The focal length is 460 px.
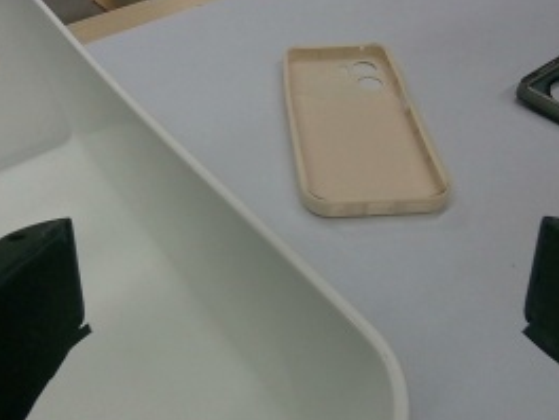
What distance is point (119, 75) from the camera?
1.143 feet

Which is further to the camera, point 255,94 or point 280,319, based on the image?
point 255,94

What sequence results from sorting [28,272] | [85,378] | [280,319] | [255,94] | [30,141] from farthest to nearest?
[255,94] > [30,141] > [85,378] > [280,319] > [28,272]

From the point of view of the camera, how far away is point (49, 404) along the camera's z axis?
0.579 feet

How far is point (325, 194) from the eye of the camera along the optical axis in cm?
25.7

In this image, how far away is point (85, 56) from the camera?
18.0 cm

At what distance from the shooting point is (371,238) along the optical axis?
238 mm

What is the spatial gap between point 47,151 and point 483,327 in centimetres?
25.9

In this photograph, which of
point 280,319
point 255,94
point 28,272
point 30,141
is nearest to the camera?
point 28,272

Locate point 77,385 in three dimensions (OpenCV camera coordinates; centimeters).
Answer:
(-8.1, 7.0, 18.2)

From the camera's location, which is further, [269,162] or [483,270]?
[269,162]

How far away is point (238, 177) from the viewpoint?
270 mm

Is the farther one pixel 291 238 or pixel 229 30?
pixel 229 30

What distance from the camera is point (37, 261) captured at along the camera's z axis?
0.071 m

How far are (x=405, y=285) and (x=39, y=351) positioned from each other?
0.176 m

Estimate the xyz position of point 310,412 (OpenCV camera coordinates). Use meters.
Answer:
(0.010, 0.069, 0.158)

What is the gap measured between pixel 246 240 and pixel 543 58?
1.120 ft

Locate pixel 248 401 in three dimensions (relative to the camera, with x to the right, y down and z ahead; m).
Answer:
(-0.012, 0.075, 0.180)

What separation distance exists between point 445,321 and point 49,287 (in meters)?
0.175

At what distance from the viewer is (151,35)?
395 mm

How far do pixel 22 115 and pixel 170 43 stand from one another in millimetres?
161

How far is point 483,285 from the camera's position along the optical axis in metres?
0.219

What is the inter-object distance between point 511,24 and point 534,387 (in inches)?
13.06
